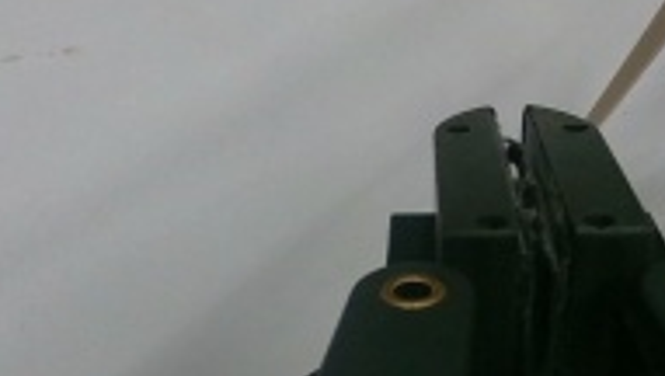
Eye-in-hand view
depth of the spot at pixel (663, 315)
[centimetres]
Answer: 7 centimetres, roughly.
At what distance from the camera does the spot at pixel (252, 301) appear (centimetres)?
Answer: Close to 18 centimetres.
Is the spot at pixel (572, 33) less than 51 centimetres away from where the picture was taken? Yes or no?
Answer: Yes
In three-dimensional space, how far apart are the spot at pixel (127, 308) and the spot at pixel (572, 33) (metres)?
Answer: Close to 0.16 metres.
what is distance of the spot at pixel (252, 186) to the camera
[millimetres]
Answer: Approximately 194 millimetres.
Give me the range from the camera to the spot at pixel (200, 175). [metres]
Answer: It's roughly 0.19 metres from the lens.
